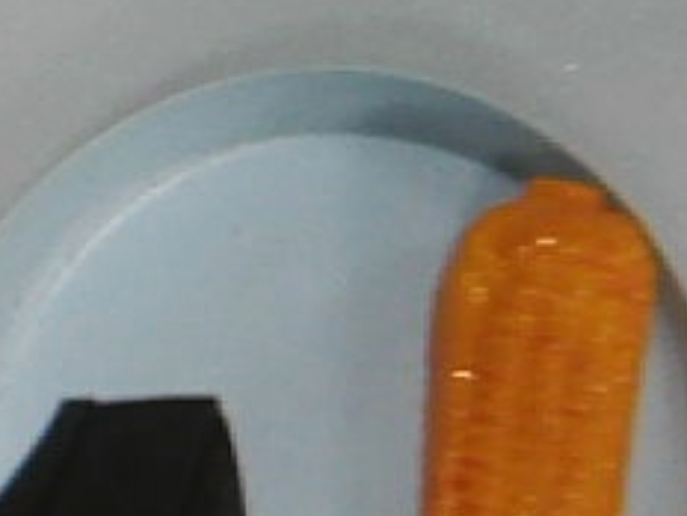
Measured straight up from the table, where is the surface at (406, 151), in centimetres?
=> 0.0 cm
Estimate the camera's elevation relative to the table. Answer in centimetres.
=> 33.1 cm
